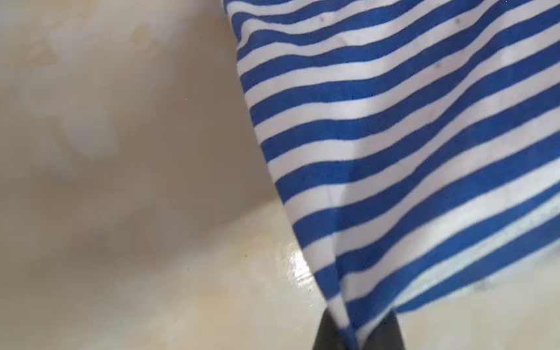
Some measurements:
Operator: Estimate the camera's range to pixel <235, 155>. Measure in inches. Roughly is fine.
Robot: Looks like 6 inches.
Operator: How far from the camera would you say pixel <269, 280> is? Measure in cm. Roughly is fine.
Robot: The depth is 16 centimeters.
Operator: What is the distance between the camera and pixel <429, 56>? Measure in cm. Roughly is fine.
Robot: Depth: 11 centimeters.
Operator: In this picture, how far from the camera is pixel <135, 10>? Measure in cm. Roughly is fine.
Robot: Roughly 13 centimeters.
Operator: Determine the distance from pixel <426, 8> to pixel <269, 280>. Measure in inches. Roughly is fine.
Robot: About 4 inches, straight-line.
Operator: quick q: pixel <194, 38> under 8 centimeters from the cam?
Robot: No
